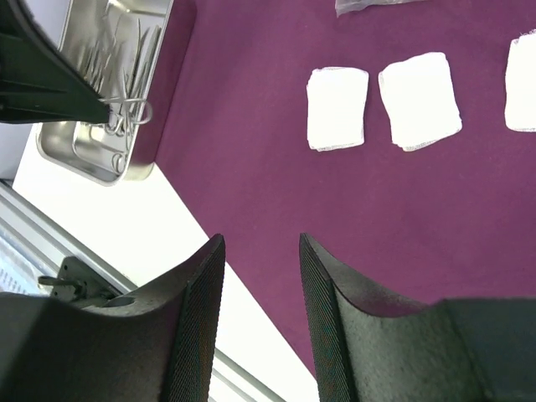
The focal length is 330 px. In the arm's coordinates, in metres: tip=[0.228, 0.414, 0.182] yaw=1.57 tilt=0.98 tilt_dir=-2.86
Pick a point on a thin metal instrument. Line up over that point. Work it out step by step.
Thin metal instrument: pixel (130, 110)
Where the gripper would land: (331, 231)
Offset right in the image ≈ -0.238 m
Offset up in the image ≈ 0.143 m
Image right, in the arm's axes = (cos(yaw), sin(yaw)) = (cos(1.57), sin(1.57)) = (0.001, 1.000)
Image up, in the arm's axes = (-sin(yaw), cos(yaw)) = (-1.000, 0.001)
Move = offset right · image right + offset up · image up = -0.238 · (0.001, 1.000) + 0.143 · (-1.000, 0.001) = (-0.143, -0.238) m
Target = tip + move = (0.228, 0.414) + (-0.143, -0.238) = (0.085, 0.176) m
Length of the move = √((-0.143)² + (-0.238)²) = 0.278 m
Lined up already (within 0.02 m)? 0.278 ≥ 0.02, so no
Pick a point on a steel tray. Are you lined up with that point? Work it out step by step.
Steel tray: pixel (59, 151)
Where the gripper would land: (331, 231)
Offset right in the image ≈ -0.339 m
Offset up in the image ≈ 0.098 m
Image right, in the arm's axes = (cos(yaw), sin(yaw)) = (cos(1.57), sin(1.57)) = (0.001, 1.000)
Image up, in the arm's axes = (-sin(yaw), cos(yaw)) = (-1.000, 0.001)
Move = offset right · image right + offset up · image up = -0.339 · (0.001, 1.000) + 0.098 · (-1.000, 0.001) = (-0.098, -0.339) m
Target = tip + move = (0.228, 0.414) + (-0.098, -0.339) = (0.130, 0.075) m
Length of the move = √((-0.098)² + (-0.339)²) = 0.353 m
Lined up (within 0.02 m)? 0.353 ≥ 0.02, so no
